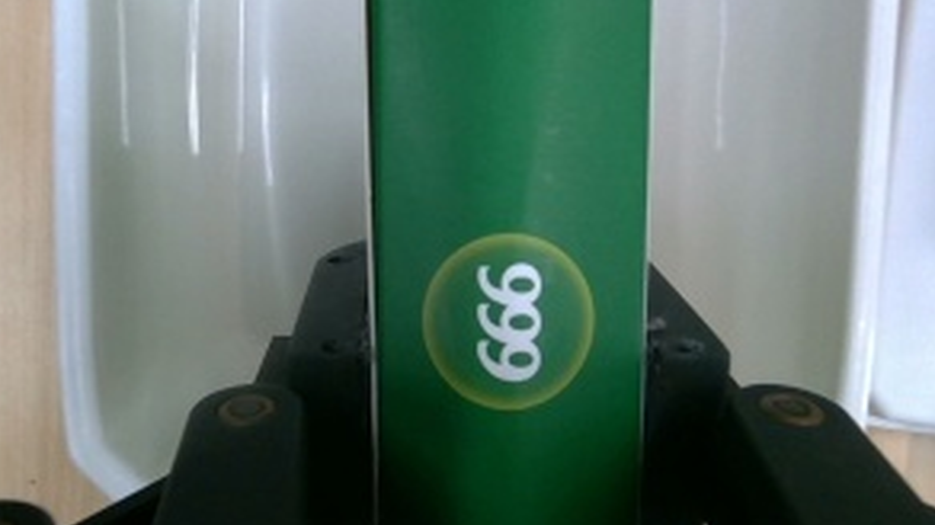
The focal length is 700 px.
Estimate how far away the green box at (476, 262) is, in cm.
6.9
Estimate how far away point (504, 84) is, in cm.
6.8
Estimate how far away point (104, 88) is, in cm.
26.0
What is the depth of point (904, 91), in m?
0.259
